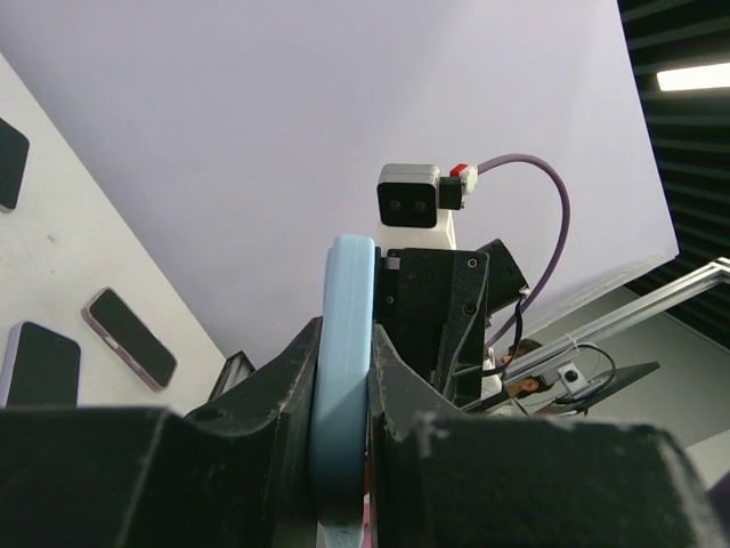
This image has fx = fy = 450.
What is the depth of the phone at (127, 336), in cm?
60.0
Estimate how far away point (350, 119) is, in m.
0.779
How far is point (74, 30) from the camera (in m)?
0.684
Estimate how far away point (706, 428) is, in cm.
246.1
